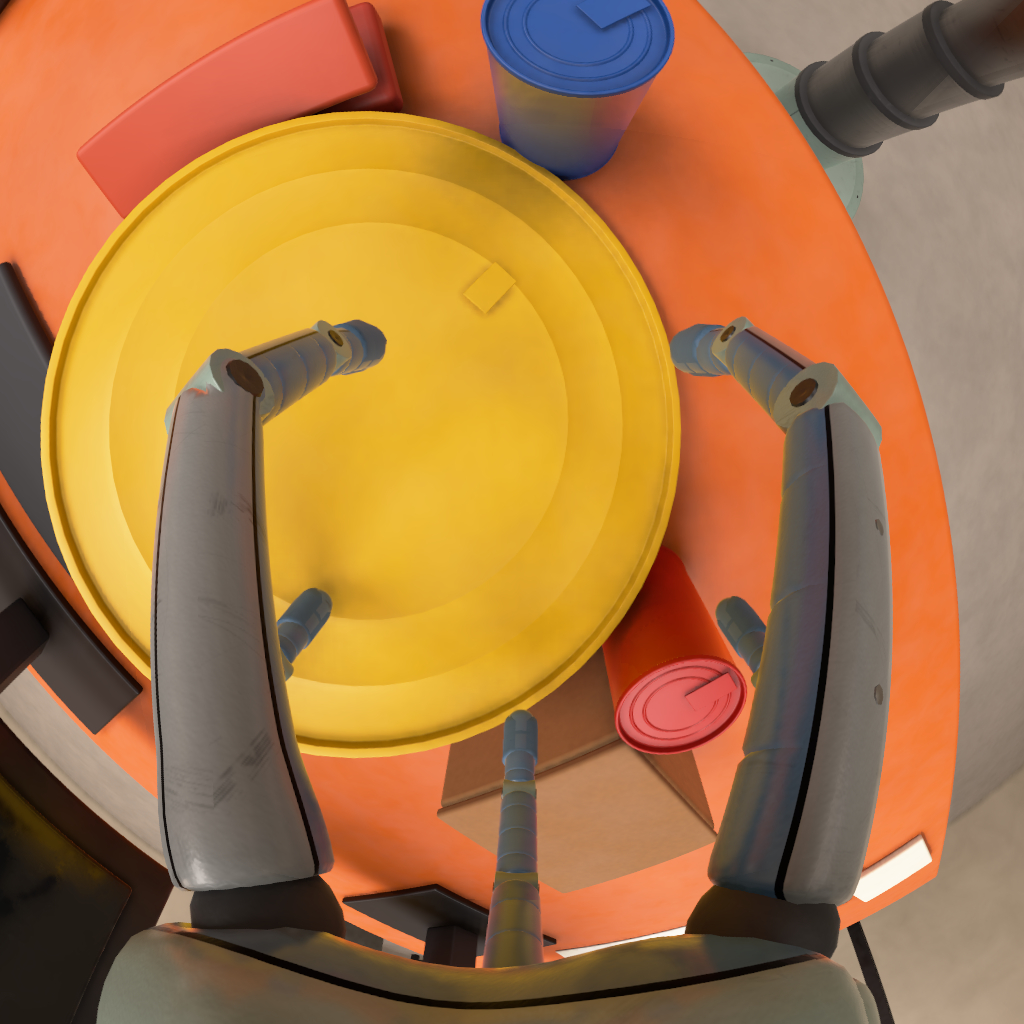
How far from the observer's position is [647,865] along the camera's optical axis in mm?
303

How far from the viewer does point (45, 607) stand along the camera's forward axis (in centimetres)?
35.7

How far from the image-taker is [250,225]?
0.17 m

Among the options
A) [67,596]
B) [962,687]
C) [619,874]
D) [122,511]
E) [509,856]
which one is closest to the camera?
[509,856]

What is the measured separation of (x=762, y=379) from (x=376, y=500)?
159mm

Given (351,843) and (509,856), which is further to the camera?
(351,843)

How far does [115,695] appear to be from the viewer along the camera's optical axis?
0.40m

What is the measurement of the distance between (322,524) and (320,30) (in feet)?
0.76

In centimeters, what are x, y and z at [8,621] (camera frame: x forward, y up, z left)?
(32.5, -11.8, 54.4)

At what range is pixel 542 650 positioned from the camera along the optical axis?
23.4 cm

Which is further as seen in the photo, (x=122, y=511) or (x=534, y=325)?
(x=534, y=325)

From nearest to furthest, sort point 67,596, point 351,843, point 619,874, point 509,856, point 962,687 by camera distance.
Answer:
point 509,856, point 619,874, point 67,596, point 351,843, point 962,687

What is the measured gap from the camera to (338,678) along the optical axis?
0.652ft

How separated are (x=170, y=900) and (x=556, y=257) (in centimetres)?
438.4

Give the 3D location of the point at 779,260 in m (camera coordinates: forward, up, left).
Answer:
(0.240, 0.151, -0.161)

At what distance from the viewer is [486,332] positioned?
21.3 centimetres

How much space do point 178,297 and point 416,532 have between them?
0.15 m

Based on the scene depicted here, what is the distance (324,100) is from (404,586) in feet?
0.79

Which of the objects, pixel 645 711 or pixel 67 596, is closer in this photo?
pixel 645 711

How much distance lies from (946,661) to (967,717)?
2430 millimetres

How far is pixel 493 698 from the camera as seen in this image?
8.91 inches

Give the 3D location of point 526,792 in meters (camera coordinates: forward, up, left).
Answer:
(0.167, -0.107, -0.006)

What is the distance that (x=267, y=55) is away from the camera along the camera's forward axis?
140 mm
